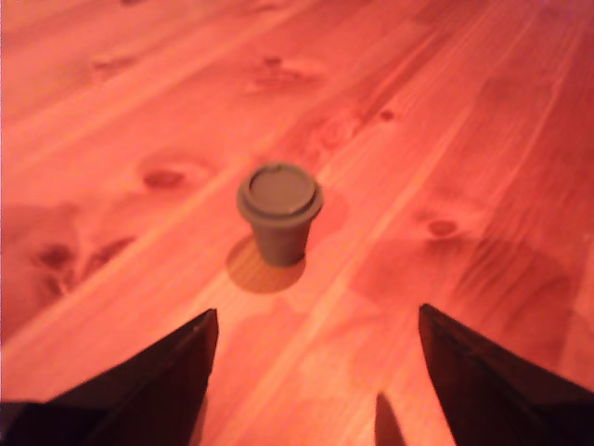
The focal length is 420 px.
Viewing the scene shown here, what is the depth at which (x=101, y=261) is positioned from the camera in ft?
0.646

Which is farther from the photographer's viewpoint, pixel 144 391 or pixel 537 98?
pixel 537 98

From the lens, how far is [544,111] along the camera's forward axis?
0.934 feet

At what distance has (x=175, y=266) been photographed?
19.5 cm

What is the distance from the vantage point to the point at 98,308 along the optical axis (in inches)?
7.10

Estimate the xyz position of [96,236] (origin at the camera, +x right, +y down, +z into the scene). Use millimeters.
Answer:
(-100, 5, 207)

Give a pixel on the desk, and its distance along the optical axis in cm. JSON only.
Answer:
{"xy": [483, 139], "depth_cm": 26.4}

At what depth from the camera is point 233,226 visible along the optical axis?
8.38 inches

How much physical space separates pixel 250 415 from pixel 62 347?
8.1 cm

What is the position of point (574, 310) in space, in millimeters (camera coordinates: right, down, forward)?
(119, 36, 182)

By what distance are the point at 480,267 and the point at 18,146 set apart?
0.270 metres

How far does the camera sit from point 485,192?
231mm

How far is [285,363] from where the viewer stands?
16.4cm

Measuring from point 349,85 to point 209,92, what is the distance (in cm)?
10.1

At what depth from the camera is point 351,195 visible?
22.9 centimetres

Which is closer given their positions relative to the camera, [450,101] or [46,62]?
[450,101]

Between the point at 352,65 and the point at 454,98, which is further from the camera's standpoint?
the point at 352,65

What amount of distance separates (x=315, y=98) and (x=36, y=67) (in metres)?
0.215
